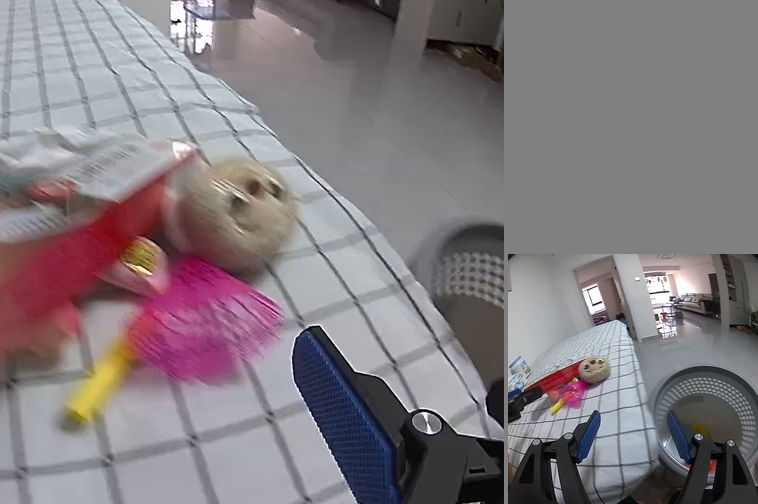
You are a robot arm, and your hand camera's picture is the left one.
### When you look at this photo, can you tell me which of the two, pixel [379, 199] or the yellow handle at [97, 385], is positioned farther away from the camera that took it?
Pixel [379, 199], I'd say.

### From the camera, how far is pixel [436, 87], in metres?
Pixel [436, 87] sits about 2.586m away.

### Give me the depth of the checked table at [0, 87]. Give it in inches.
The camera is 15.0in from the checked table at [0, 87].

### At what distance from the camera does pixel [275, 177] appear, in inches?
The camera is 10.4in from pixel [275, 177].

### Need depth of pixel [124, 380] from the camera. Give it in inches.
Somewhere near 7.8in.

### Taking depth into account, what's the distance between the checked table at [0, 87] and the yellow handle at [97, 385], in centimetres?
About 36.1cm apart.

